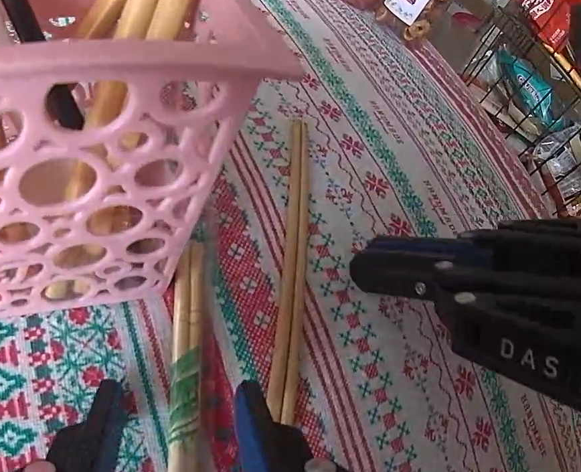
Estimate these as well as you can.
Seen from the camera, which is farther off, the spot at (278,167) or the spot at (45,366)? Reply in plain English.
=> In terms of distance to the camera, between the spot at (278,167) and the spot at (45,366) the larger belongs to the spot at (278,167).
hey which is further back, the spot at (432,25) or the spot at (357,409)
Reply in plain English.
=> Of the spot at (432,25) and the spot at (357,409), the one farther from the camera is the spot at (432,25).
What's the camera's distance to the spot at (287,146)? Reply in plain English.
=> In camera coordinates, the spot at (287,146) has a depth of 21.1 centimeters.
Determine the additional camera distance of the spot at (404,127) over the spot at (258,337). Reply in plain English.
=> The front-to-back separation from the spot at (258,337) back to the spot at (404,127) is 13.6 centimeters.
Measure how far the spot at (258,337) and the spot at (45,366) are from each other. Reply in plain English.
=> The spot at (258,337) and the spot at (45,366) sit about 7.6 centimeters from each other.
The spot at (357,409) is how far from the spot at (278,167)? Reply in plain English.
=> The spot at (357,409) lies at a distance from the spot at (278,167) of about 11.5 centimeters.
